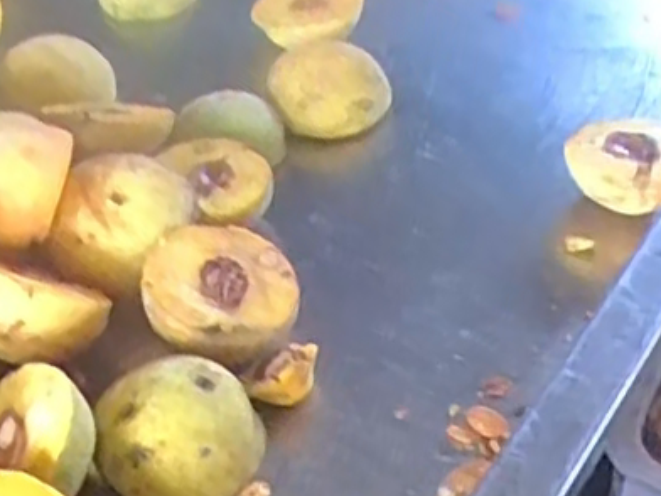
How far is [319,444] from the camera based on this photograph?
42.0cm

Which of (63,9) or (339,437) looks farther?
(63,9)

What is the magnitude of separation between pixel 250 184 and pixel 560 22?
0.966 ft

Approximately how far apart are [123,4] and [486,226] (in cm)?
33.2

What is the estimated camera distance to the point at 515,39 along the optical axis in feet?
2.184

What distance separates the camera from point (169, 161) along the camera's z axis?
1.707 feet

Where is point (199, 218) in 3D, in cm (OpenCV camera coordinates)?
(-6.3, -1.4, 48.2)

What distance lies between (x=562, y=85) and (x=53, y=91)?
0.305 meters

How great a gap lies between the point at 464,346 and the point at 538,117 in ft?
0.619

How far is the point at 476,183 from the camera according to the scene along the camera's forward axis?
1.826 feet

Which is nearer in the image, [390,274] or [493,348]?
[493,348]

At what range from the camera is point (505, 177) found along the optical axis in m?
0.566

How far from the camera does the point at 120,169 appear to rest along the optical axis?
0.466m

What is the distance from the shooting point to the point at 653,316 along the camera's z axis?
38.9 centimetres

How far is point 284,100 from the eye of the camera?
1.889 ft

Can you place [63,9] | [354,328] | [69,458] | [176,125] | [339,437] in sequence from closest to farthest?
[69,458], [339,437], [354,328], [176,125], [63,9]

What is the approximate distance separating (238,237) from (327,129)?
0.132m

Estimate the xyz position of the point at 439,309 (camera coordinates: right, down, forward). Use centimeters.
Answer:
(5.2, 2.9, 47.6)

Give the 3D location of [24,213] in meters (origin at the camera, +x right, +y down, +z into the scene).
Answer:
(-0.132, -0.015, 0.436)

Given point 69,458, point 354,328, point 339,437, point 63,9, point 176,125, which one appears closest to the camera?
point 69,458

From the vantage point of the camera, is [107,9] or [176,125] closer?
[176,125]

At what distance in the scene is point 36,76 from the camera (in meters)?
0.598

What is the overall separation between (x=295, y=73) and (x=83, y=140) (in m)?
0.123
